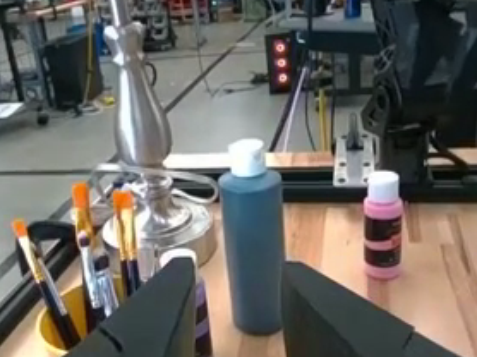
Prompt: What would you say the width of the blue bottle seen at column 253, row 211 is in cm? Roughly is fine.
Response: 5 centimetres

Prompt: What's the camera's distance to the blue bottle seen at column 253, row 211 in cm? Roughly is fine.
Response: 42 centimetres

